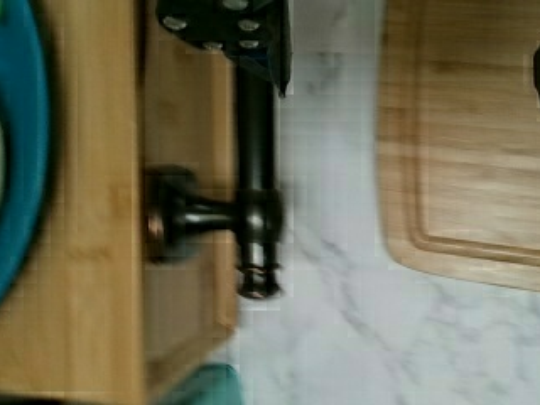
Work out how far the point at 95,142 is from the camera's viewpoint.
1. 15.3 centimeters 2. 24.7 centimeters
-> 2. 24.7 centimeters
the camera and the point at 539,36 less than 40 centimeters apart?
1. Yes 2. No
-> 1. Yes
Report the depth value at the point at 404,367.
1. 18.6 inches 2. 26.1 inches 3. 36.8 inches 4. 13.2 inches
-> 4. 13.2 inches
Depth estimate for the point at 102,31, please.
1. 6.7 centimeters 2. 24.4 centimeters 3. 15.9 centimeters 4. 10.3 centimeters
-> 2. 24.4 centimeters
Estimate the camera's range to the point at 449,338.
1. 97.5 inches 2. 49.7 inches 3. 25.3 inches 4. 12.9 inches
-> 4. 12.9 inches
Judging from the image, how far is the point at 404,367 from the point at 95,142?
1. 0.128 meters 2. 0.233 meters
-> 2. 0.233 meters
